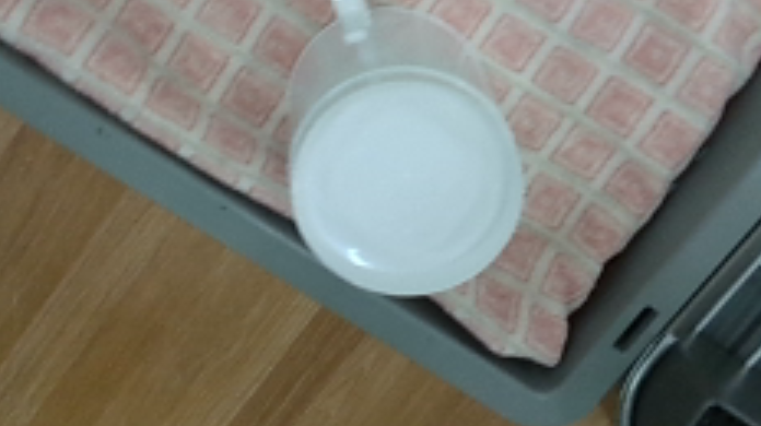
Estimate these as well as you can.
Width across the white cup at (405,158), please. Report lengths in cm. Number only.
5.9

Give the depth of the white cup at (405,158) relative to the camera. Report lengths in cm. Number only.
28.2

